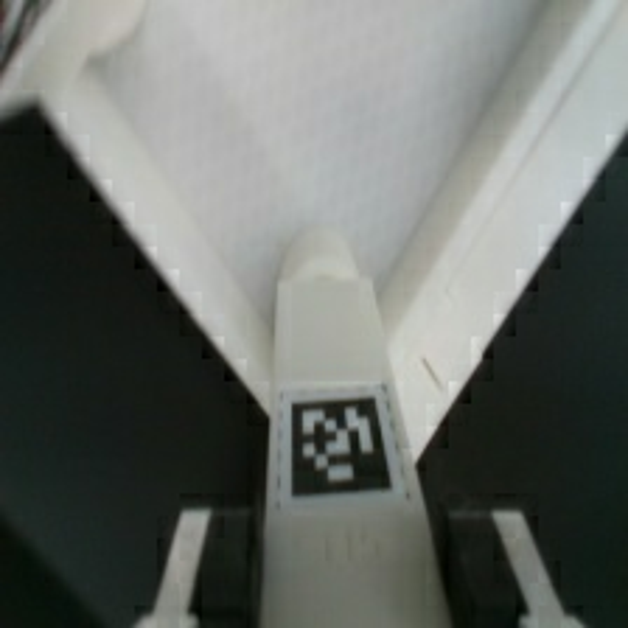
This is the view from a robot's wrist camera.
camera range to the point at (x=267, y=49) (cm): 15.9
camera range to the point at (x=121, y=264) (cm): 17.3
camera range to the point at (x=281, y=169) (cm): 16.8
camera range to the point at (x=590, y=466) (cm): 20.8
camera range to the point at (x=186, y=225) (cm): 16.2
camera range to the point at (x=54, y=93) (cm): 12.8
